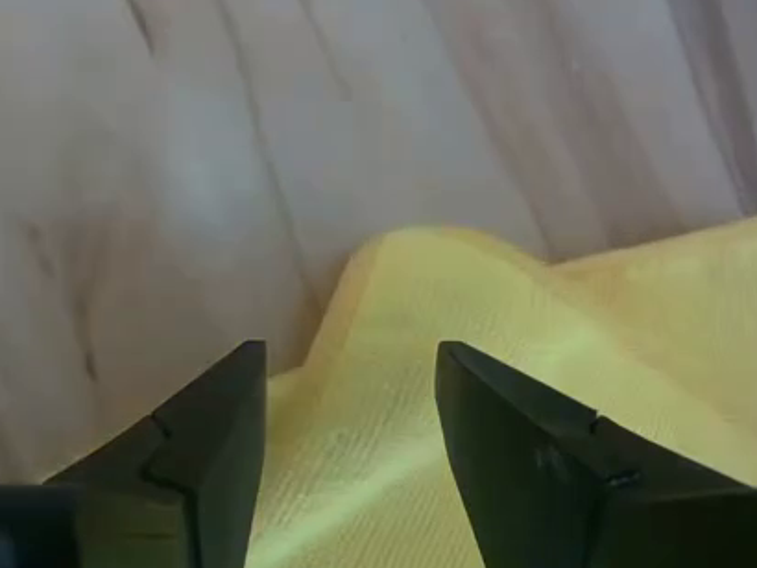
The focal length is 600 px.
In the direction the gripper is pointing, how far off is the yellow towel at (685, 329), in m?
The yellow towel at (685, 329) is 0.038 m ahead.
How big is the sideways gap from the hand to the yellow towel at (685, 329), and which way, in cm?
Should be 8.6 cm right.
